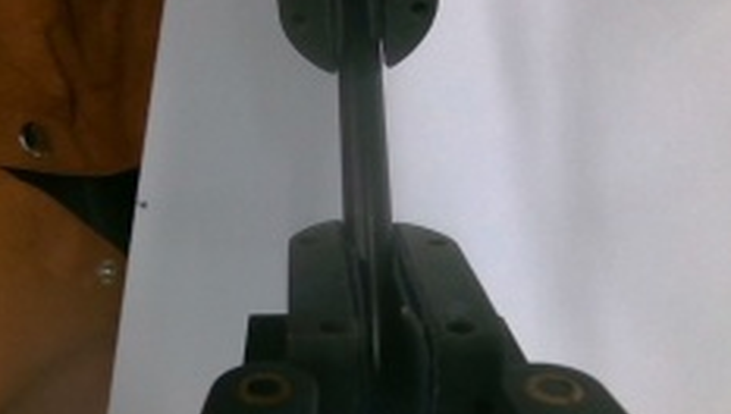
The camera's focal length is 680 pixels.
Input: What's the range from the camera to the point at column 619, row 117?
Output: That's 18.4 cm.
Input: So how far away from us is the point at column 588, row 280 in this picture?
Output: The camera is 17.7 cm from the point at column 588, row 280.
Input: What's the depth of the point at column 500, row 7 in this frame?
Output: Approximately 19.3 cm.
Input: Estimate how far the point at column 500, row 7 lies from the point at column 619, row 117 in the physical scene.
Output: Roughly 4.4 cm in a straight line.
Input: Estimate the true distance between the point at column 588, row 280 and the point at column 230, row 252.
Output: It comes to 9.4 cm.
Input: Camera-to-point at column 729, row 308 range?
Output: 17.3 cm, roughly.
